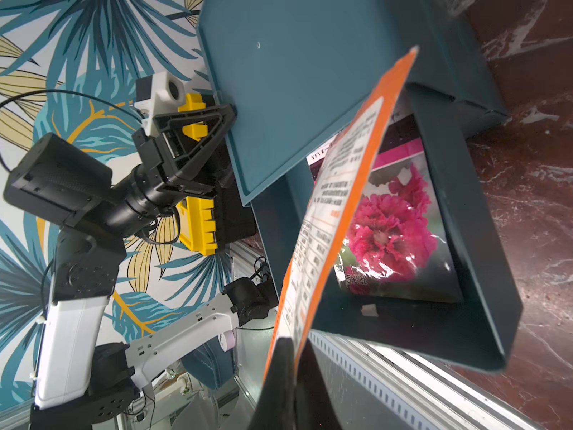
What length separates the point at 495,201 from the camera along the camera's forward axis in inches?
10.47

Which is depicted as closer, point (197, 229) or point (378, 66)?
point (378, 66)

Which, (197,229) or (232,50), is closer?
(232,50)

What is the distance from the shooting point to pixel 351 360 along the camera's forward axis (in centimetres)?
47.3

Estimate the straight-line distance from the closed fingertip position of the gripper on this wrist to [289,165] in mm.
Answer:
120

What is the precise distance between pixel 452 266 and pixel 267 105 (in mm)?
183

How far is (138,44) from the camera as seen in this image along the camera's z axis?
1.984 feet

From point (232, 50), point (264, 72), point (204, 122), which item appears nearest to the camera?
point (264, 72)

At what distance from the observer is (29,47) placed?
49.6 centimetres

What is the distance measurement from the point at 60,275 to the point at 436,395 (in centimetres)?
51.3

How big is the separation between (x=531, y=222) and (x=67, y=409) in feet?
2.050

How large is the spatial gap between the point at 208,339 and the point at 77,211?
1.105ft

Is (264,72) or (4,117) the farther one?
(4,117)

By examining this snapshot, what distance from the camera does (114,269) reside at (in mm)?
310

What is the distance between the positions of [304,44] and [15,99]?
0.665 metres

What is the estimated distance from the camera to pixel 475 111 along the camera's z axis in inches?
7.21

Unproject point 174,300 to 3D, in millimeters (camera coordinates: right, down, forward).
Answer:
(-358, 255, 783)

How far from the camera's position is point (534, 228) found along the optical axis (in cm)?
24.4

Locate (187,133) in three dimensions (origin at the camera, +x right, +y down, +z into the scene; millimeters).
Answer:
(-109, -85, 269)

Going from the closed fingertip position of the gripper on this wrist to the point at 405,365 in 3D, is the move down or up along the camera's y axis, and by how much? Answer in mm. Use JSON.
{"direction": "down", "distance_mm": 174}

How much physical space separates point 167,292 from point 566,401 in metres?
0.840

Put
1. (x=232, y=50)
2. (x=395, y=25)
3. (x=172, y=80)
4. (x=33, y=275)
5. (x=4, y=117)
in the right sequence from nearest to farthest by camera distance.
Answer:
(x=395, y=25), (x=232, y=50), (x=172, y=80), (x=4, y=117), (x=33, y=275)

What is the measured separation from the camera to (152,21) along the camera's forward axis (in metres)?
0.614

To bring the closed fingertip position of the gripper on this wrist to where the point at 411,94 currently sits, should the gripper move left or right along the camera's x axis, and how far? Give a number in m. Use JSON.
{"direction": "right", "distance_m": 0.060}

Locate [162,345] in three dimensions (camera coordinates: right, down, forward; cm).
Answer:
(-22.7, 22.2, 45.0)

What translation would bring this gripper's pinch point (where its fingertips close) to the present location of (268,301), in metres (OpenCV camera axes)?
(-0.044, 0.133, 0.454)

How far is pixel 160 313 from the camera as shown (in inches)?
30.05
